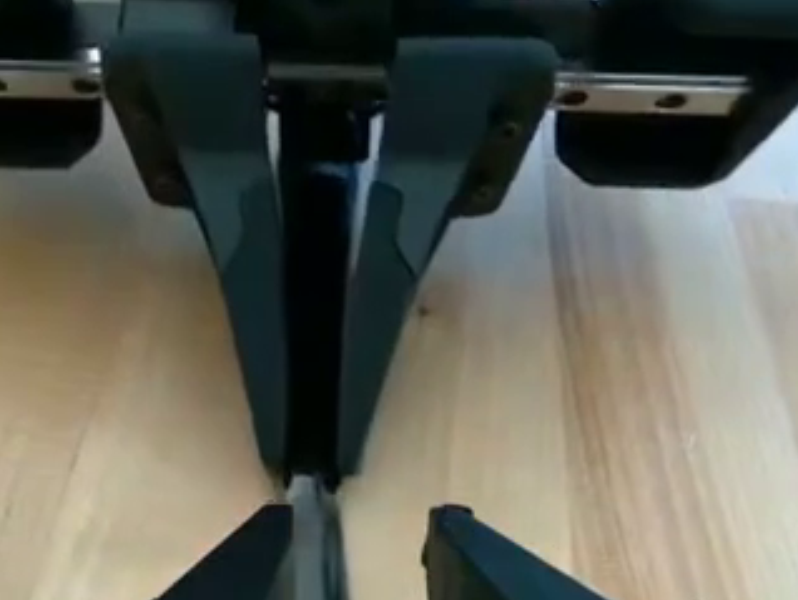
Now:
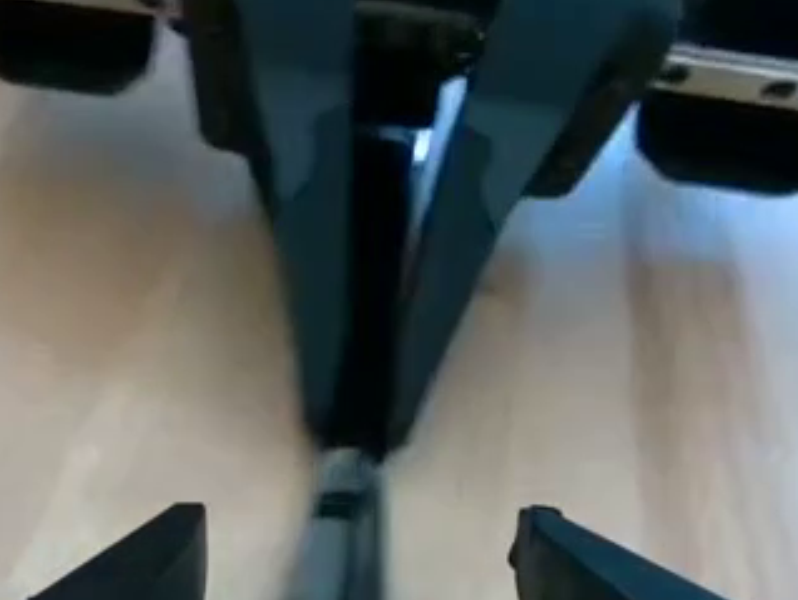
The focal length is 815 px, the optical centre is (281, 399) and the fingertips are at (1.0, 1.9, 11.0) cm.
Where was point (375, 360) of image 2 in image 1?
[322, 397]
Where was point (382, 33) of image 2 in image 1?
[304, 94]
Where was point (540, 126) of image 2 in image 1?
[444, 174]
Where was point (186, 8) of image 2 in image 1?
[119, 99]
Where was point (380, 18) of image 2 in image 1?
[300, 82]
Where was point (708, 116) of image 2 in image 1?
[617, 125]
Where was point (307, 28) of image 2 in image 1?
[220, 114]
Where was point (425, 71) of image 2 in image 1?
[350, 113]
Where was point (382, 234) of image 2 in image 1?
[325, 272]
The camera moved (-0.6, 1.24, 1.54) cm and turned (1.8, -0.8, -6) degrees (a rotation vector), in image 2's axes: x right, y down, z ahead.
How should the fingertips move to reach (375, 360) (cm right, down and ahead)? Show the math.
Match in image 1: (322, 397)
Lens distortion: small
Corrected for the turn = (322, 397) rotated by (-1.8, 0.8, 6) degrees = (332, 427)
Shift in y = 427 - 360 = 67 px
Pixels from centre = 427 - 399 = 28 px
Depth = (focal length * move down - pixels from centre * move ahead) / shift = (815 * 1.24 - 28 * 1.54) / 67 = (1010.6 - 43.12) / 67 = 967.48 / 67 = 14.4 cm
Right of the camera = (x - centre x) * depth / focal length = (375 - 281) * 14.4 / 815 = 1.7 cm
Down from the camera = (y - centre y) * depth / focal length = (360 - 399) * 14.4 / 815 = -0.7 cm
From the fingertips = (right, down, depth) - fingertips = (1.7, -0.7, 14.4) - (1.0, 1.9, 11.0) = (0.7, -2.6, 3.4) cm
If I closed now, would that point be between the fingertips? no
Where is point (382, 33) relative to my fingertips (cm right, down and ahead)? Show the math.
Match in image 1: (304, 94)
Lens distortion: small
Corrected for the turn = (304, 94) rotated by (-1.8, 0.8, 6) degrees = (345, 127)
Shift in y = 127 - 33 = 94 px
Pixels from centre = 127 - 399 = -272 px
Depth = (focal length * move down - pixels from centre * move ahead) / shift = (815 * 1.24 - (-272) * 1.54) / 94 = (1010.6 - (-418.88)) / 94 = 1429.48 / 94 = 15.2 cm
Right of the camera = (x - centre x) * depth / focal length = (382 - 281) * 15.2 / 815 = 1.9 cm
Down from the camera = (y - centre y) * depth / focal length = (33 - 399) * 15.2 / 815 = -6.8 cm
From the fingertips = (right, down, depth) - fingertips = (1.9, -6.8, 15.2) - (1.0, 1.9, 11.0) = (0.9, -8.7, 4.2) cm
If I closed now, would that point be between the fingertips? no
